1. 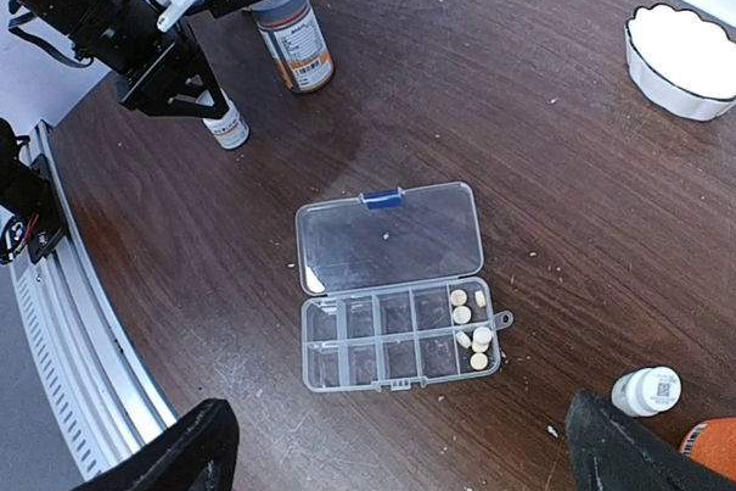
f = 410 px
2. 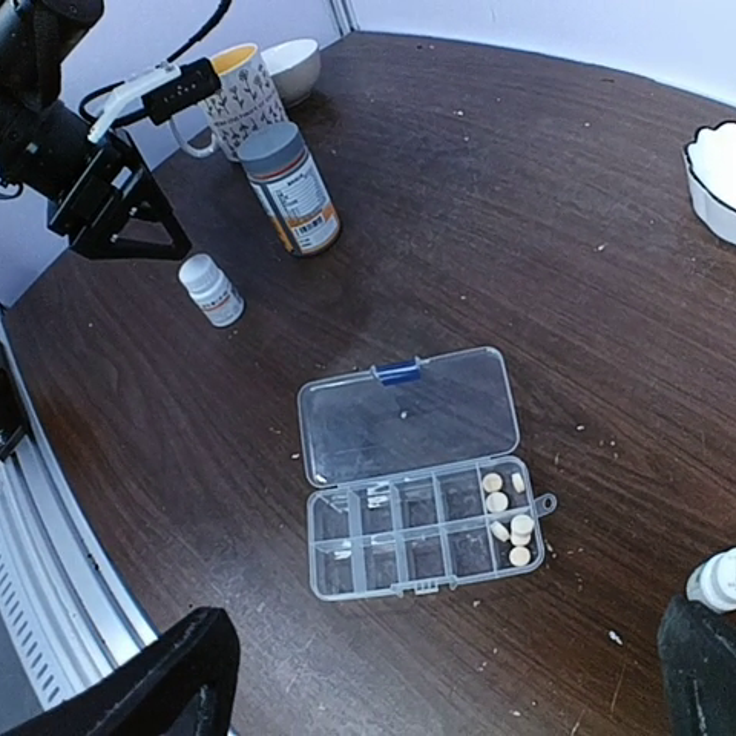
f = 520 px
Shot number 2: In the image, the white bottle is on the left.
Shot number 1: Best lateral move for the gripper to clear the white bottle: left.
